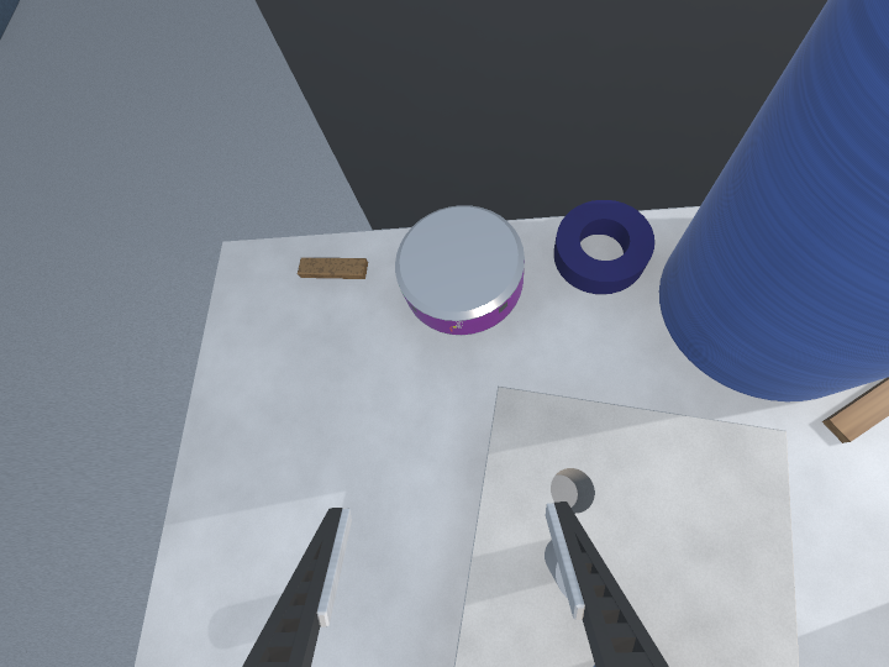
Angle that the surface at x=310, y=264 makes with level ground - 1°
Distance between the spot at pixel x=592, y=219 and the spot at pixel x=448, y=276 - 4.2 in
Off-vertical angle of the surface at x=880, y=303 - 1°
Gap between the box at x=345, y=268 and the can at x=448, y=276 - 1.2 in
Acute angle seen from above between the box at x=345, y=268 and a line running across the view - 5°
